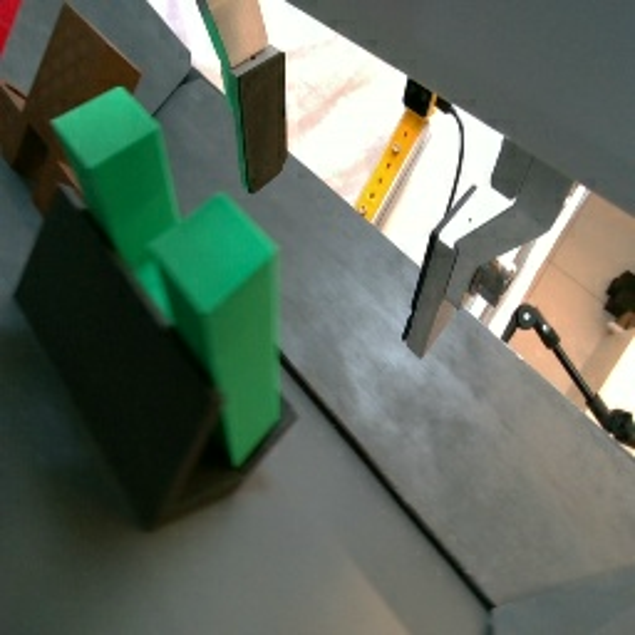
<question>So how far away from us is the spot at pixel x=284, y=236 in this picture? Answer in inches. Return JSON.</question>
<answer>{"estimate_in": 18.5}</answer>
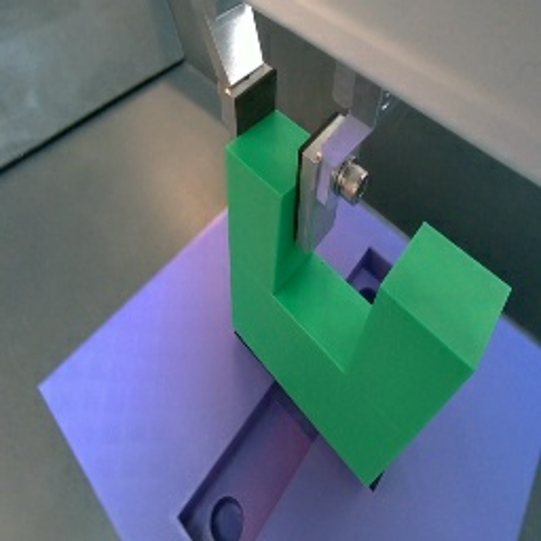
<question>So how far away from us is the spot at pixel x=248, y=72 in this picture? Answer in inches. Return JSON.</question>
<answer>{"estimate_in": 5.0}</answer>
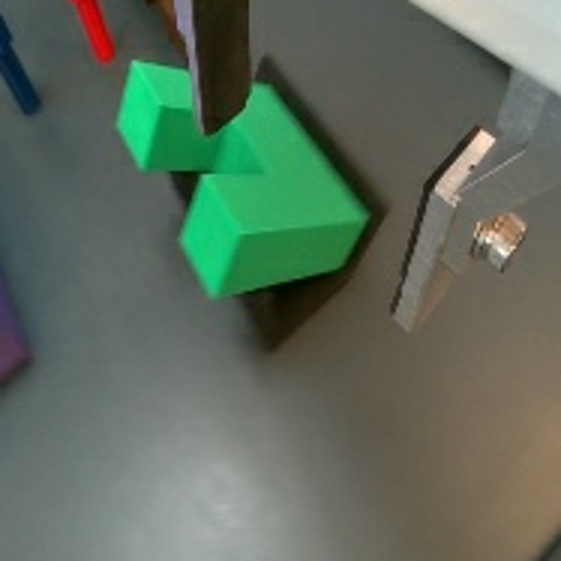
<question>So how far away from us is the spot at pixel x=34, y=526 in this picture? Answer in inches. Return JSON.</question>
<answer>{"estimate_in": 9.9}</answer>
